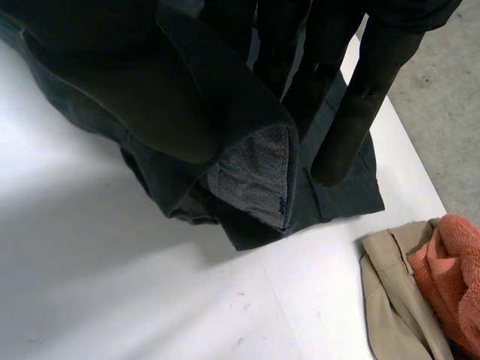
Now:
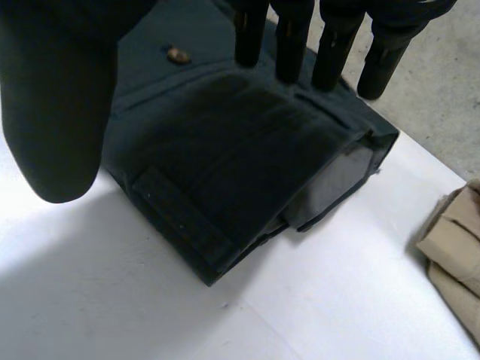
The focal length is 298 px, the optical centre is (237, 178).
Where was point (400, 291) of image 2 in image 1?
[335, 259]
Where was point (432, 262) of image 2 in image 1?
[366, 254]
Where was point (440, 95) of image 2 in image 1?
[464, 143]
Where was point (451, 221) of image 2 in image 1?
[390, 234]
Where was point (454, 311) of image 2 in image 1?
[363, 285]
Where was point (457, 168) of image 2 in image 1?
[449, 207]
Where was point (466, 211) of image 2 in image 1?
[411, 234]
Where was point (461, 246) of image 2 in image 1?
[386, 250]
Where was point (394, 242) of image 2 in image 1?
[349, 233]
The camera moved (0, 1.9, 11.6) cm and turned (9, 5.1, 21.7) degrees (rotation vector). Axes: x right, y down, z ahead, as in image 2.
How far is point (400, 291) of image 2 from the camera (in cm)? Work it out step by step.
In image 1: (335, 259)
Lens distortion: small
Without the rotation = (335, 259) rotated by (-9, -5.1, -21.7) degrees = (343, 269)
Disparity in x = 343 - 400 = -57 px
Pixels from centre = 343 - 237 = 106 px
Depth = (focal length * move right - pixels from centre * move ahead) / disparity = (298 * 0 - 106 * 11.6) / (-57) = (0 - 1229.6) / (-57) = -1229.6 / (-57) = 21.6 cm
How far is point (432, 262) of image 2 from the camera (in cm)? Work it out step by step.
In image 1: (366, 254)
Lens distortion: small
Without the rotation = (366, 254) rotated by (-9, -5.1, -21.7) degrees = (368, 252)
Disparity in x = 368 - 432 = -64 px
Pixels from centre = 368 - 237 = 131 px
Depth = (focal length * move right - pixels from centre * move ahead) / disparity = (298 * 0 - 131 * 11.6) / (-64) = (0 - 1519.6) / (-64) = -1519.6 / (-64) = 23.7 cm
